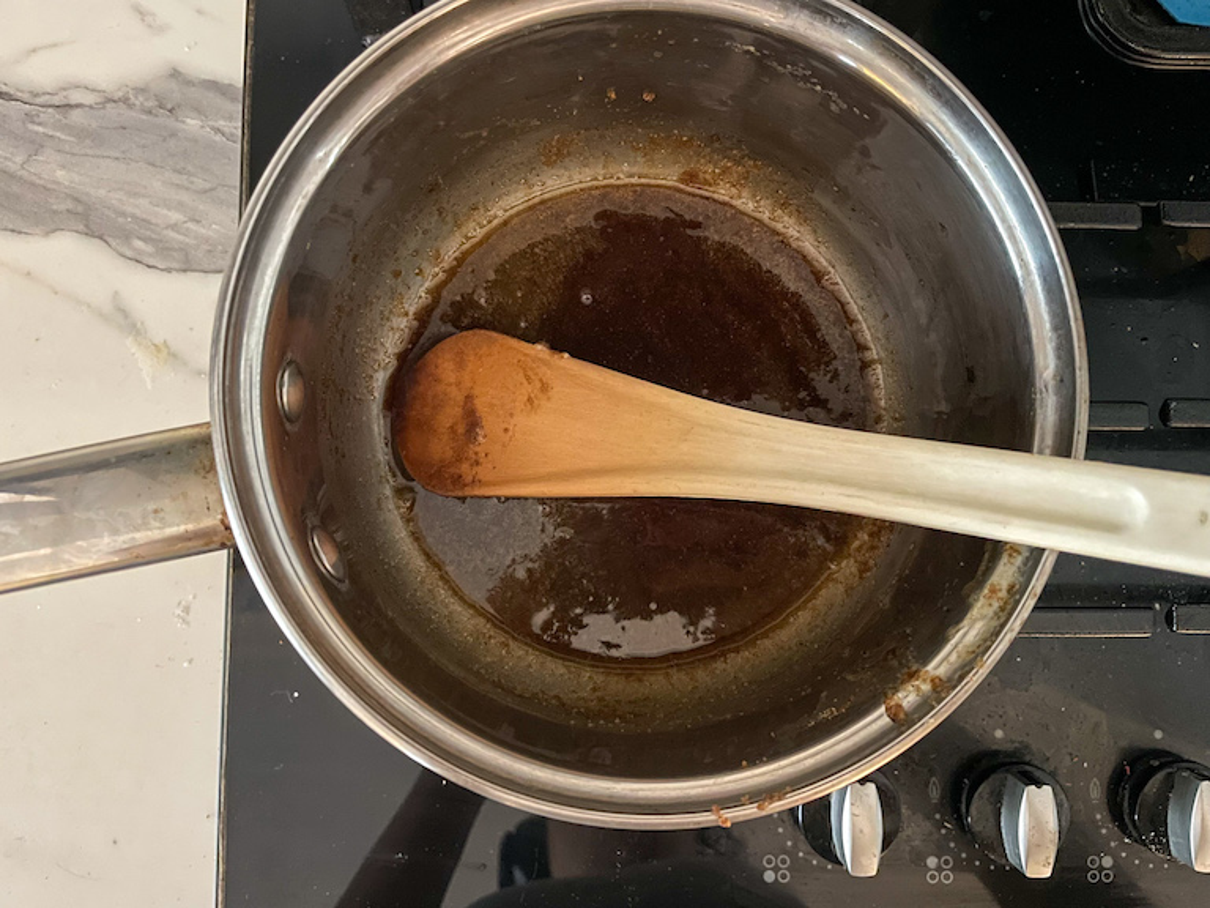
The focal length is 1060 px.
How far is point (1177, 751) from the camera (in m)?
0.415
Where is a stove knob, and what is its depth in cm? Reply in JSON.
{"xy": [1016, 817], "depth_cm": 38.7}
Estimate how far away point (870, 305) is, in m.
0.484
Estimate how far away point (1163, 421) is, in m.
0.421
